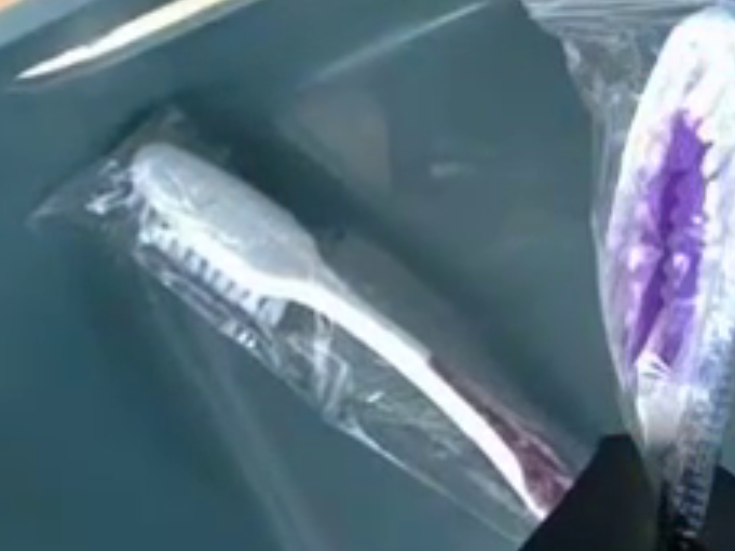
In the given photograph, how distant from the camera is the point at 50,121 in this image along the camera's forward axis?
181 millimetres

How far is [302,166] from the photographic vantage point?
7.14 inches

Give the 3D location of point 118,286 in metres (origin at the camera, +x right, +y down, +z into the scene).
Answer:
(-0.041, 0.002, 0.190)

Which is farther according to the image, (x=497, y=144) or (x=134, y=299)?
(x=134, y=299)

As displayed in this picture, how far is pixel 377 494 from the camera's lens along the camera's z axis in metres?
0.200

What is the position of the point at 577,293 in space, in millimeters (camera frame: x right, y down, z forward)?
(36, 3, 175)

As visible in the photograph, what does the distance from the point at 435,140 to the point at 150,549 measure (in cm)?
8.5

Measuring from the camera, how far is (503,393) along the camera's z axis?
0.589 ft

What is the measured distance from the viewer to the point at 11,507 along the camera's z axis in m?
0.168

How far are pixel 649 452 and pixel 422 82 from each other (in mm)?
93

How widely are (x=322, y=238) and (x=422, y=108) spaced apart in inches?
1.06

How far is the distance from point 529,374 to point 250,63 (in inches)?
2.74

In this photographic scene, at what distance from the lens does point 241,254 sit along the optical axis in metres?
0.169

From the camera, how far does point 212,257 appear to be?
6.78 inches

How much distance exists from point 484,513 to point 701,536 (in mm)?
117

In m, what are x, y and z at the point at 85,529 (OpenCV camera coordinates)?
(-0.044, 0.041, 0.179)

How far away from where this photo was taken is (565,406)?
18.2 centimetres

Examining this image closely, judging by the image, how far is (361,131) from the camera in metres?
0.177

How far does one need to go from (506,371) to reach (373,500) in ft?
0.126
